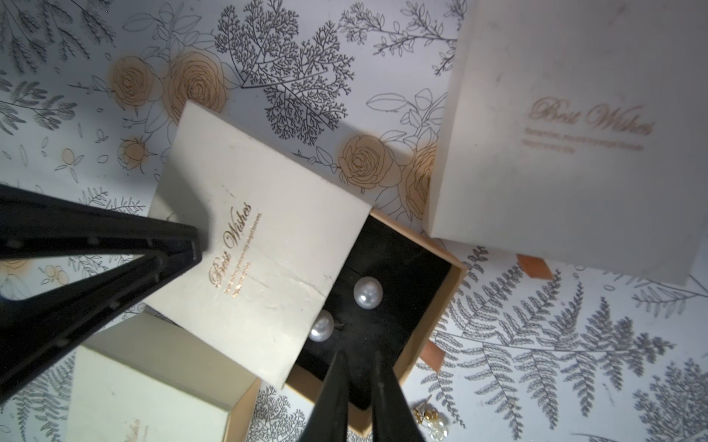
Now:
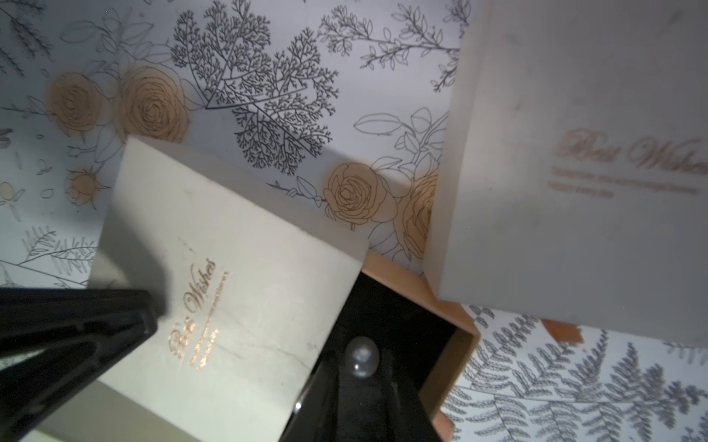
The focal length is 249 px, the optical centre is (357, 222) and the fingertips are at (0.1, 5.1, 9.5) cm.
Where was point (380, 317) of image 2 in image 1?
[385, 262]
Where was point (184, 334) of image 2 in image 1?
[222, 267]
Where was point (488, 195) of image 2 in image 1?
[474, 149]
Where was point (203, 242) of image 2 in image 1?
[242, 189]
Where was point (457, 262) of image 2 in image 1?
[449, 206]
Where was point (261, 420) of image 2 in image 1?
[283, 341]
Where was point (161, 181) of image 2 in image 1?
[210, 137]
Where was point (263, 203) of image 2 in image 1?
[292, 157]
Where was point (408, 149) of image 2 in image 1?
[412, 124]
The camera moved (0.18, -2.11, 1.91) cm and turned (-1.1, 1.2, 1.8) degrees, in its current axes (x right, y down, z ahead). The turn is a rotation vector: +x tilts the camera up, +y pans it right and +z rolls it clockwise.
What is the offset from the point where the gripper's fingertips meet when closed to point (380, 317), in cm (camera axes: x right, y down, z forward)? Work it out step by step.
Match in image 1: (385, 262)
Lens distortion: small
With the camera's turn undone = (385, 262) rotated by (1.1, -1.2, -1.8) degrees = (381, 256)
Parallax in y = 256 − 317 = -61 px
Pixels from centre = 256 − 222 = 34 px
Depth = (focal length × move down − pixels from centre × move ahead) / parallax = (249 × (-2.11) − 34 × 1.91) / (-61) = (-525.39 − 64.94) / (-61) = -590.33 / (-61) = 9.7 cm
Right of the camera ≈ 0.9 cm
Down from the camera ≈ 3.4 cm
From the fingertips = (right, down, depth) − fingertips = (0.9, 3.4, 9.7) − (0.1, 5.1, 9.5) = (0.8, -1.7, 0.2) cm
Would closing now pinch that exact spot? maybe
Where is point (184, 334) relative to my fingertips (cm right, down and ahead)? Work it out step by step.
Match in image 1: (222, 267)
Lens distortion: small
With the camera's turn undone = (222, 267) rotated by (1.1, -1.2, -1.8) degrees = (217, 267)
Parallax in y = 267 − 334 = -67 px
Pixels from centre = 267 − 222 = 45 px
Depth = (focal length × move down − pixels from centre × move ahead) / parallax = (249 × (-2.11) − 45 × 1.91) / (-67) = (-525.39 − 85.95) / (-67) = -611.34 / (-67) = 9.1 cm
Right of the camera ≈ -6.3 cm
Down from the camera ≈ 3.8 cm
From the fingertips = (right, down, depth) − fingertips = (-6.3, 3.8, 9.1) − (0.1, 5.1, 9.5) = (-6.4, -1.3, -0.4) cm
Would closing now pinch that exact spot? no
